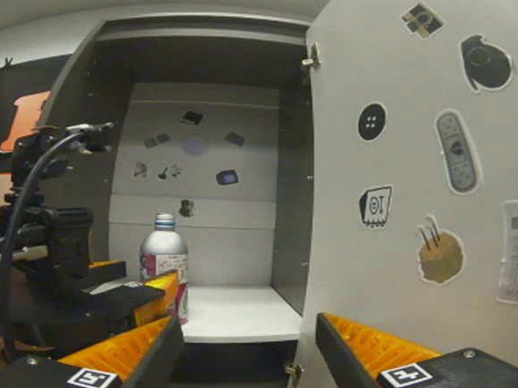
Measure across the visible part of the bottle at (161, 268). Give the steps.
Real size: about 2.4 cm
Opposite edges: (140, 268), (187, 268)
Size in the image = 187 - 140 = 47 px
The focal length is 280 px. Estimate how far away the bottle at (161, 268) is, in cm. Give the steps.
Distance = focal length * real size / size in the image = 280 * 2.4 / 47 = 14.3 cm
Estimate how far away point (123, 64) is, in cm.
18.8
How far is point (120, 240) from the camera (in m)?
0.229
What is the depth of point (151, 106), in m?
0.239
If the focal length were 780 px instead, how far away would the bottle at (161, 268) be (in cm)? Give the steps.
Distance = focal length * real size / size in the image = 780 * 2.4 / 47 = 39.8 cm
